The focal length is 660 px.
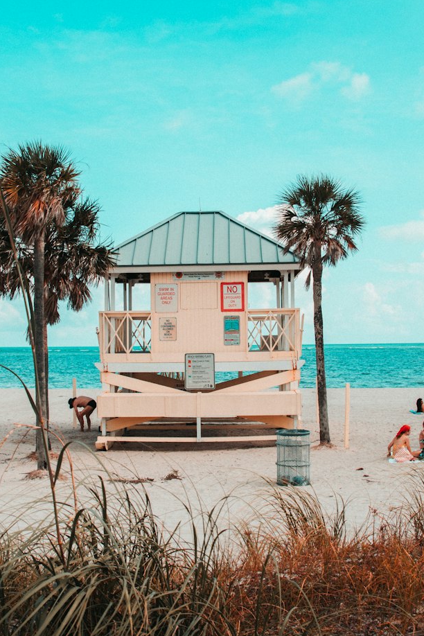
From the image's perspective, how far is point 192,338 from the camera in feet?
63.2

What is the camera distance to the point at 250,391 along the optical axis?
1902cm

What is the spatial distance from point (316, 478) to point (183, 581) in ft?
35.3

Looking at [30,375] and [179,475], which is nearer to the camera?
[179,475]

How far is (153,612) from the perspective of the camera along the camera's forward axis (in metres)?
3.26

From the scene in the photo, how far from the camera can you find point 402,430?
16.4 m

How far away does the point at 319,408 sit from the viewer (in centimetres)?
2005

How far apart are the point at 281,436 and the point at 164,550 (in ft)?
28.6

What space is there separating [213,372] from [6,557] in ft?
48.8

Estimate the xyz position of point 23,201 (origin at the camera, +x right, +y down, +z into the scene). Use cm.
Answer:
(-484, -297, 1670)

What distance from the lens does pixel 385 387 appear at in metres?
60.3

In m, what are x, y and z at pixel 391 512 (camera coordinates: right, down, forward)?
(2.33, 2.52, 8.61)

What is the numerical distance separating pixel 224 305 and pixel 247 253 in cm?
170

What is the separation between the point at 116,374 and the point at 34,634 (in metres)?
16.5

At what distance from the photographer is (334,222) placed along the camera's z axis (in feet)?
67.9

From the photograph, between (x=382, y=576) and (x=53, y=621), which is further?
(x=382, y=576)

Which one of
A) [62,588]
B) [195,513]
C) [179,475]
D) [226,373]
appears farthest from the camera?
[226,373]

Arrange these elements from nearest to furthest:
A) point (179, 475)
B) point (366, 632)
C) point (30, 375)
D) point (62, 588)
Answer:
point (62, 588)
point (366, 632)
point (179, 475)
point (30, 375)

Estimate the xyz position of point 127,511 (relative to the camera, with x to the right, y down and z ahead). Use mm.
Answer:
(-475, 1091, 3708)

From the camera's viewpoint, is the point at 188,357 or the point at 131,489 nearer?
the point at 131,489

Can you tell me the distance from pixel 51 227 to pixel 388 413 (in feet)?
62.3

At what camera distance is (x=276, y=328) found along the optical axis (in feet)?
62.9

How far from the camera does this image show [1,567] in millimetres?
3237
